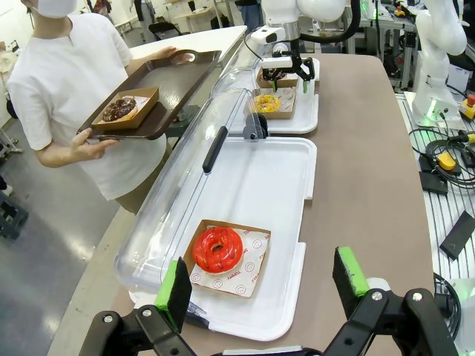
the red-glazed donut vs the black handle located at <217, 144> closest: the black handle
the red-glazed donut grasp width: 8.9 centimetres
